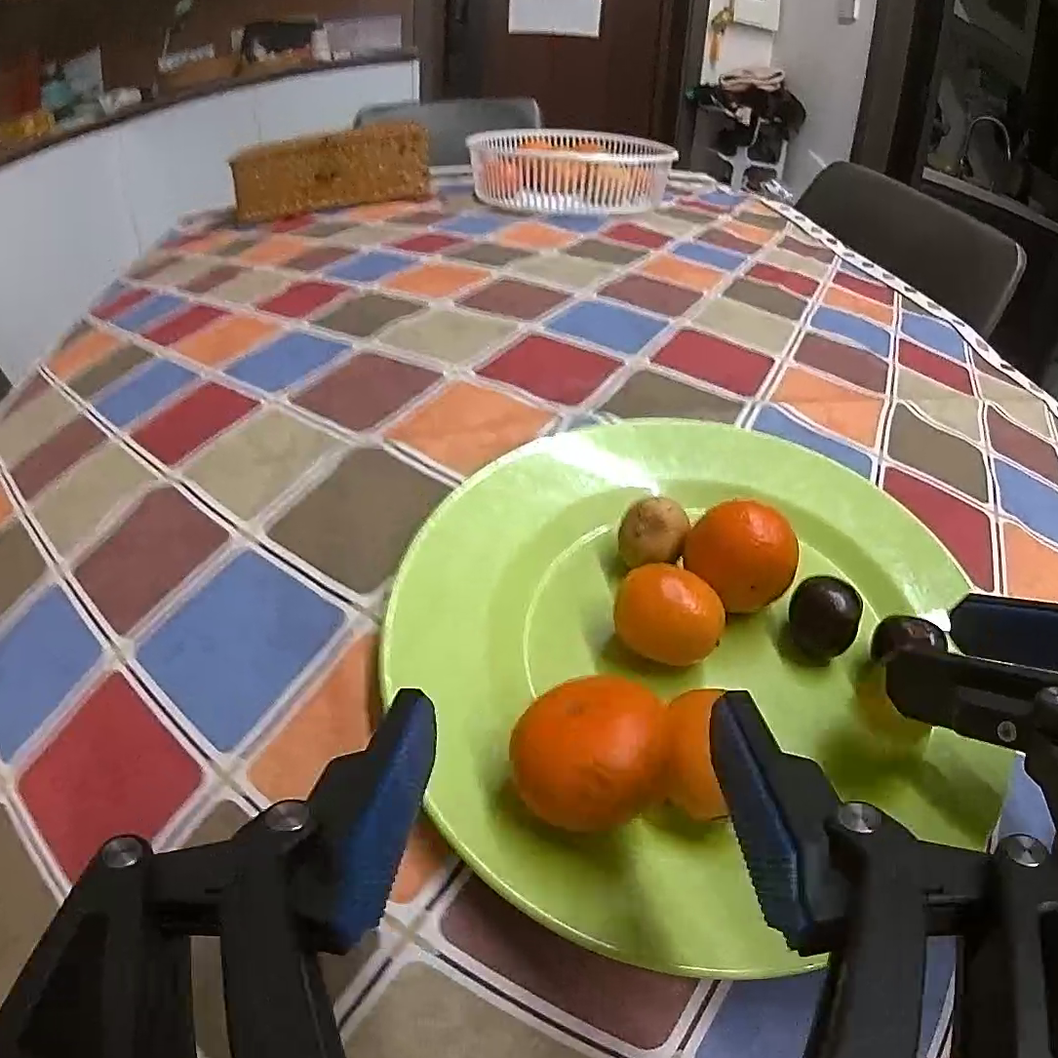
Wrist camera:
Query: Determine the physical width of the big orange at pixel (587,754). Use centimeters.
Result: Approximately 3.7 centimeters.
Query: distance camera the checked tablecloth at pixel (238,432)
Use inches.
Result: I'd say 11.0 inches.
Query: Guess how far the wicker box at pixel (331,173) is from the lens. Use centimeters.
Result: Looks like 58.3 centimeters.
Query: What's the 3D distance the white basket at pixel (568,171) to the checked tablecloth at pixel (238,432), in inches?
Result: It comes to 19.1 inches.
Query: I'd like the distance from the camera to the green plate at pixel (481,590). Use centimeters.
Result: About 19.6 centimeters.
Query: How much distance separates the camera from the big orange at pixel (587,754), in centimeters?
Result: It's about 12.9 centimeters away.
